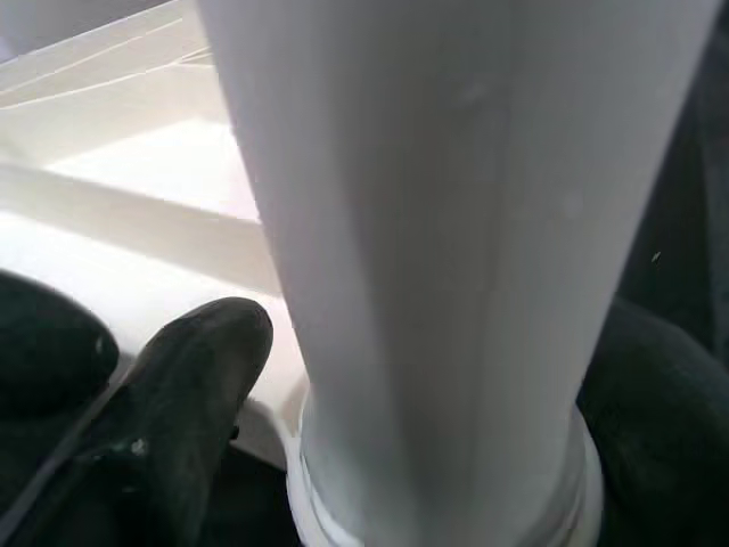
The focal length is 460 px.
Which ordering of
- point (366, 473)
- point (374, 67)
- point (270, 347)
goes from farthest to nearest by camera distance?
point (270, 347), point (366, 473), point (374, 67)

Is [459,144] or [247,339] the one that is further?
[247,339]

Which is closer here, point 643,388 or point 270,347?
point 643,388

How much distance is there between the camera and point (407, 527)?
62 millimetres

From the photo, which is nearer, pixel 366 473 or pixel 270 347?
pixel 366 473

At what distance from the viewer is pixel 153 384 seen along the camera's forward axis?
63 millimetres

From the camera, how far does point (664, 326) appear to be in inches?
2.47

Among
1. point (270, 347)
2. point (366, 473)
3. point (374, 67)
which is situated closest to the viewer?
point (374, 67)

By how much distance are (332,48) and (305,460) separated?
0.215 ft

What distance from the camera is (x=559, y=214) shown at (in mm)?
44

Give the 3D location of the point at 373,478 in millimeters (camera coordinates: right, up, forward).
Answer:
(1, -28, 61)

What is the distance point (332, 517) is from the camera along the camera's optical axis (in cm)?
6.8

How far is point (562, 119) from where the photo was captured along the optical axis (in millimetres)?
40

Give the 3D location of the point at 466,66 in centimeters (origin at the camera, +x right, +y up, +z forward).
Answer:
(0.8, 1.6, 3.7)

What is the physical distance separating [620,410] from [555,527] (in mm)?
19

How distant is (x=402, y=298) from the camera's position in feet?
0.150

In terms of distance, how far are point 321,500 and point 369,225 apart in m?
0.050

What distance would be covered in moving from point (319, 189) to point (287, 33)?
12 mm

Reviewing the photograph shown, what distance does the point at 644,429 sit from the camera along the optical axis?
0.204 ft

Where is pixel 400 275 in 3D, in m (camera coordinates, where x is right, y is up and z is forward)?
(0.004, -0.001, 0.045)

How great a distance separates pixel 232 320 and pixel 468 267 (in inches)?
1.88

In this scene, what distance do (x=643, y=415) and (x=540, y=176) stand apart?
0.041 metres

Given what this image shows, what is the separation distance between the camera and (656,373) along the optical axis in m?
0.061
